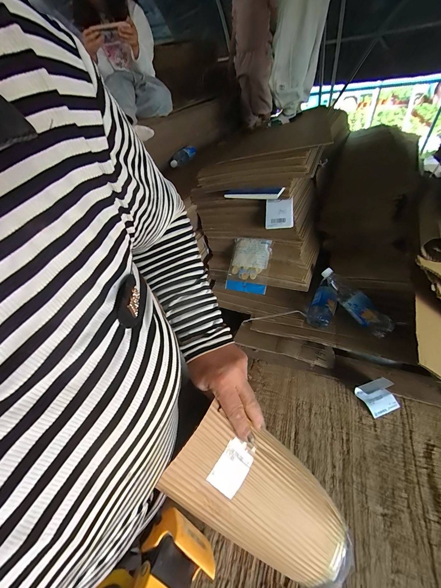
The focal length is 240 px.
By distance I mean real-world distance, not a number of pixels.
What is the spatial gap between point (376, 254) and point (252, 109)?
4.338 ft

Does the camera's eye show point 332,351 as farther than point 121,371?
Yes

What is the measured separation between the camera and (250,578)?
0.401 meters

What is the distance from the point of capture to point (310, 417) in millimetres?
587

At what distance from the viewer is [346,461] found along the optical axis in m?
0.518

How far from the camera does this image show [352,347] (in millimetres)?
671

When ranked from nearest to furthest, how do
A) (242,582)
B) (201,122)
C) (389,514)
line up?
(242,582) → (389,514) → (201,122)

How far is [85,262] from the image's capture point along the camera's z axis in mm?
152

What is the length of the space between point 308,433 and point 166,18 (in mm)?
2877

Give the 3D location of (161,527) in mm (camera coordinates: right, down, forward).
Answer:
(-61, 244, 254)

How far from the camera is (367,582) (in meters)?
0.391

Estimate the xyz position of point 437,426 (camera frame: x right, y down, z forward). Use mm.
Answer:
(502, 306, 561)

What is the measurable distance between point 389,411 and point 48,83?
2.569 feet

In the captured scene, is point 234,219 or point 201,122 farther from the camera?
point 201,122

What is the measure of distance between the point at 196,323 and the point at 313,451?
0.436 metres

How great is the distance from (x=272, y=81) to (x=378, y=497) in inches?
56.03

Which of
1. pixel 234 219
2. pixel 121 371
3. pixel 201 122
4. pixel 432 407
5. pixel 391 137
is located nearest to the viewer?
pixel 121 371

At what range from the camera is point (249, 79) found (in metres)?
1.386

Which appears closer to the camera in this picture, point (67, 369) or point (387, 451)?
point (67, 369)

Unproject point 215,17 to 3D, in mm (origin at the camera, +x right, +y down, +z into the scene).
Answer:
(-37, -2011, 1763)

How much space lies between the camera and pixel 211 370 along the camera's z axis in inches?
12.00

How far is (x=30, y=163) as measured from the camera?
12.7 cm

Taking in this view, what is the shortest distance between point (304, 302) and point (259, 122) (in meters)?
1.409
